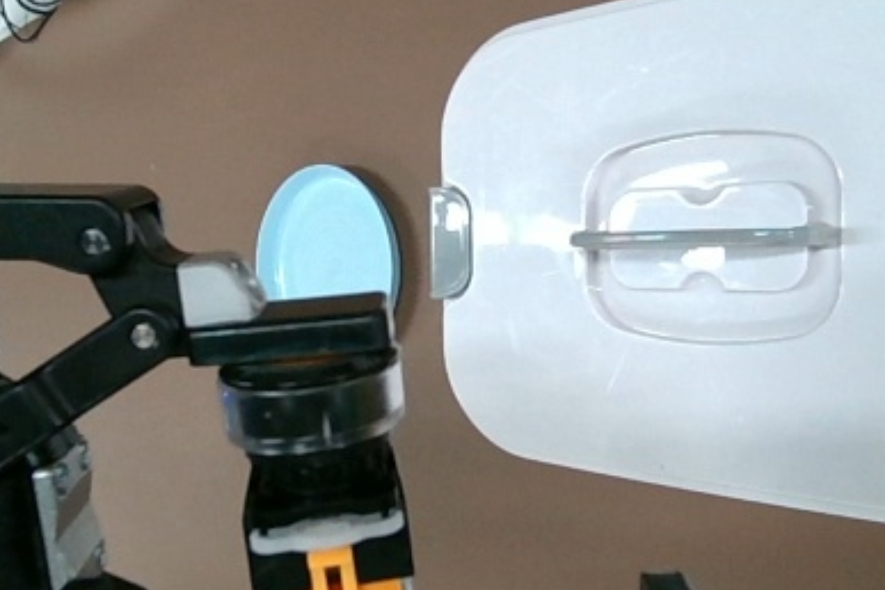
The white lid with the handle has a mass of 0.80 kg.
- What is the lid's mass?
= The lid's mass is 0.80 kg.
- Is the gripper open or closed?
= I can't tell for sure, because the gripper is only partly in view.
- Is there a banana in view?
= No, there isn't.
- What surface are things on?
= They are on a plain brown surface.
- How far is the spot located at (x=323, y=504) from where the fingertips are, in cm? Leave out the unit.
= 1.9
